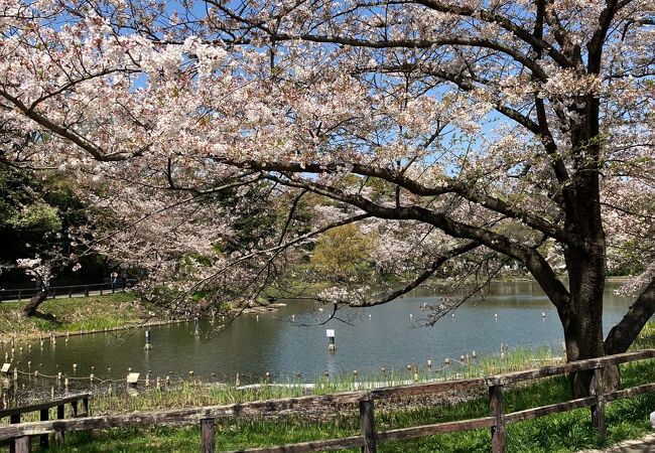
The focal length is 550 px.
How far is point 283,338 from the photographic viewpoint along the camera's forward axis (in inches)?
974

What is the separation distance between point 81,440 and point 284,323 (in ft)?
77.8

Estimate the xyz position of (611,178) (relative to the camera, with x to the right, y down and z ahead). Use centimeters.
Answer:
(462, -78, 894)

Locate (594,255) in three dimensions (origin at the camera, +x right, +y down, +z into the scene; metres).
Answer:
(3.51, 0.38, 7.24)

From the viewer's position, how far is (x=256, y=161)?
5.48m

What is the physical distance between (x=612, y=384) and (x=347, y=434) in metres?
3.57

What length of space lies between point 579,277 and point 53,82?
21.9 feet

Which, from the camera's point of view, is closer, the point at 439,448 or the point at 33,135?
the point at 439,448

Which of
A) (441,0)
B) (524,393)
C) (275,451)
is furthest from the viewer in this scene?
(524,393)

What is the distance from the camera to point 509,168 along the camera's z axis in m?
7.78

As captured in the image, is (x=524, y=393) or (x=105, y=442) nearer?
(x=105, y=442)

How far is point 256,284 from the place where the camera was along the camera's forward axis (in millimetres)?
7883

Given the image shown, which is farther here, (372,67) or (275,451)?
(372,67)

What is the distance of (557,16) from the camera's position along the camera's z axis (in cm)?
749

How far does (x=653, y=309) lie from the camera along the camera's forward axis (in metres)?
8.07

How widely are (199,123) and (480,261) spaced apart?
6.22 metres

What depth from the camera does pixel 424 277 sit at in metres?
8.17

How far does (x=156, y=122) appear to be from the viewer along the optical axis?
5066 mm

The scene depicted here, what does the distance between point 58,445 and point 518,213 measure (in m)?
6.58

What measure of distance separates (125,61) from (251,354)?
17.1 m

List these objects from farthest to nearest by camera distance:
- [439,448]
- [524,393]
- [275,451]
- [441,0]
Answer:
1. [524,393]
2. [441,0]
3. [439,448]
4. [275,451]

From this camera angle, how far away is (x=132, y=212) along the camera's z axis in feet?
33.8

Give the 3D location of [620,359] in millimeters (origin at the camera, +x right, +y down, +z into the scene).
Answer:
(3186, 1453, 5977)
